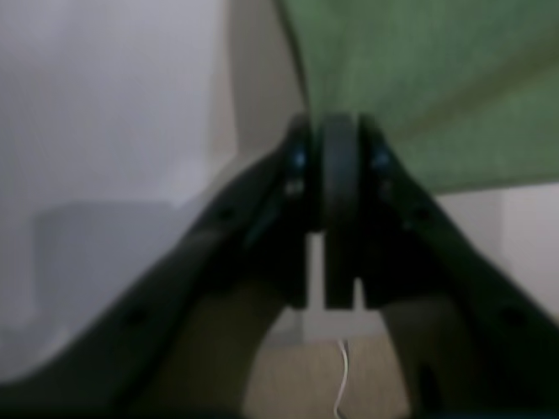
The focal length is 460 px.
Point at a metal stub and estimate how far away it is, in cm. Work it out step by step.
Pixel: (341, 151)
Endpoints: (337, 308), (342, 115)
Span in pixels = sqrt((342 - 337)**2 + (308 - 115)**2) = 193 px
Real span ~ 4.4 cm
Distance = focal length * real span / span in pixels = 460 * 4.4 / 193 = 10.5 cm
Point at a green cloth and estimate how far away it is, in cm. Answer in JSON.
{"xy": [520, 67], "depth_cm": 14.0}
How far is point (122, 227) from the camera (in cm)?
14.8
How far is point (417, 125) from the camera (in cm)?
13.8
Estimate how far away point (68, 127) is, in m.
0.141
